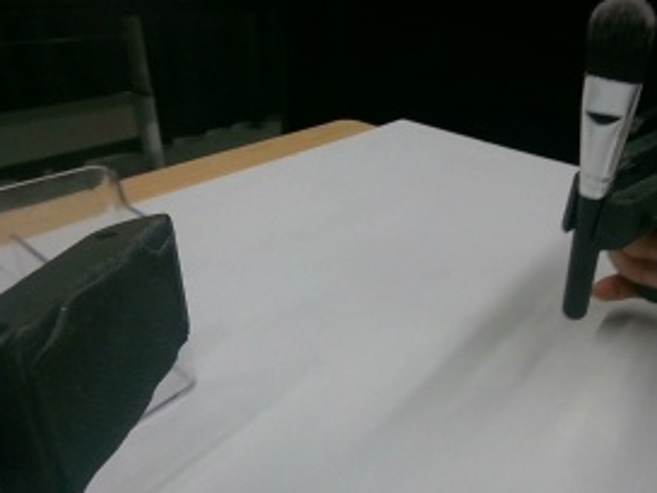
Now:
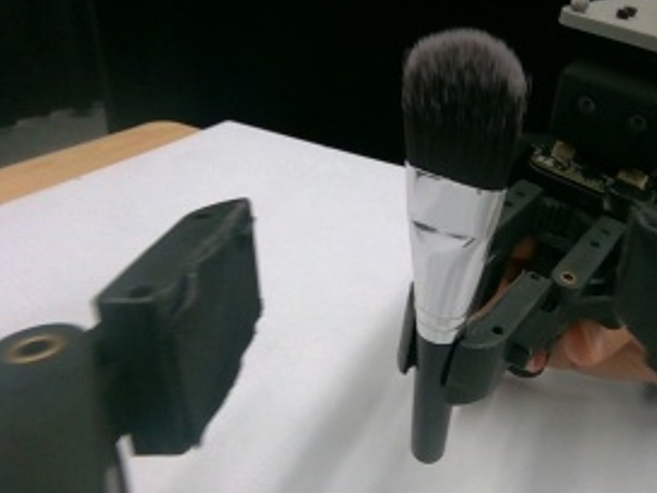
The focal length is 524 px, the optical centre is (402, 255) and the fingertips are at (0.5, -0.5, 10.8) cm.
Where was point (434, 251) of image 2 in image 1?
[597, 130]
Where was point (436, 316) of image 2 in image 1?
[593, 176]
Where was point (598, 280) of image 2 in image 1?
out of view
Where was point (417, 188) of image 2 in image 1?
[590, 90]
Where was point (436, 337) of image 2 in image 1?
[592, 193]
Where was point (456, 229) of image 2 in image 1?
[612, 112]
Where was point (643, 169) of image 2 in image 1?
out of view
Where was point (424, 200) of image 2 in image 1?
[594, 97]
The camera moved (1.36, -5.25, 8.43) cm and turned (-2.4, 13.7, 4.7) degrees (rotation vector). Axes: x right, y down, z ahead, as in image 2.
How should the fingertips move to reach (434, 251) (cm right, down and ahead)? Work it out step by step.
Match in image 1: (597, 130)
Lens distortion: small
With the camera's turn undone = (597, 130) rotated by (2.4, -13.7, -4.7) degrees = (454, 104)
Shift in y = 104 - 251 = -147 px
Pixels from centre = 104 - 255 = -151 px
Depth = (focal length × move down - pixels from centre × move ahead) / shift = (524 × (-5.25) - (-151) × 8.43) / (-147) = (-2751 - (-1272.93)) / (-147) = -1478.07 / (-147) = 10.1 cm
Right of the camera = (x - centre x) × depth / focal length = (434 - 402) × 10.1 / 524 = 0.6 cm
Down from the camera = (y - centre y) × depth / focal length = (251 - 255) × 10.1 / 524 = -0.1 cm
From the fingertips = (right, down, depth) - fingertips = (0.6, -0.1, 10.1) - (0.5, -0.5, 10.8) = (0.1, 0.4, -0.7) cm
Between the fingers? yes
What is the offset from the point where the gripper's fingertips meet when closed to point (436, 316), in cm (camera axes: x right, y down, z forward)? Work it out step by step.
Match in image 1: (593, 176)
Lens distortion: small
With the camera's turn undone = (593, 176) rotated by (2.4, -13.7, -4.7) degrees = (454, 148)
Shift in y = 148 - 316 = -168 px
Pixels from centre = 148 - 255 = -107 px
Depth = (focal length × move down - pixels from centre × move ahead) / shift = (524 × (-5.25) - (-107) × 8.43) / (-168) = (-2751 - (-902.01)) / (-168) = -1848.99 / (-168) = 11.0 cm
Right of the camera = (x - centre x) × depth / focal length = (436 - 402) × 11.0 / 524 = 0.7 cm
Down from the camera = (y - centre y) × depth / focal length = (316 - 255) × 11.0 / 524 = 1.3 cm
From the fingertips = (right, down, depth) - fingertips = (0.7, 1.3, 11.0) - (0.5, -0.5, 10.8) = (0.2, 1.8, 0.2) cm
Between the fingers? maybe
